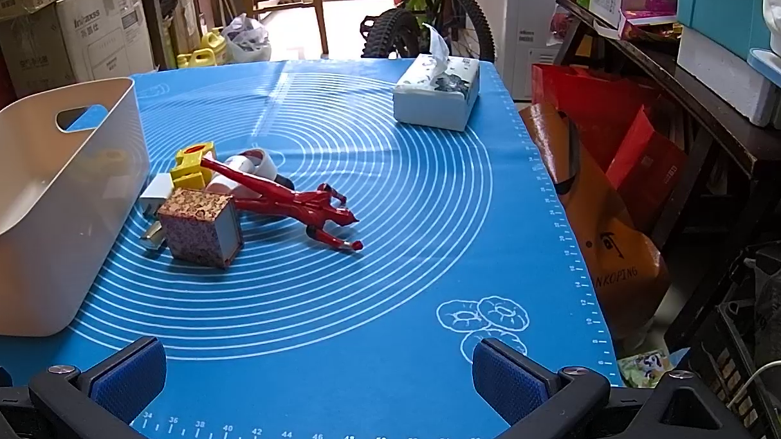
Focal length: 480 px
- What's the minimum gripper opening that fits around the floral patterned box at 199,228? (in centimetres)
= 7.6
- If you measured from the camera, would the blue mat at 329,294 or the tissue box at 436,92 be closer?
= blue mat
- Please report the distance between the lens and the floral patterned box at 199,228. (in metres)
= 0.379
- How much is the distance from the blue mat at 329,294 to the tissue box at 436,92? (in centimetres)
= 29.5
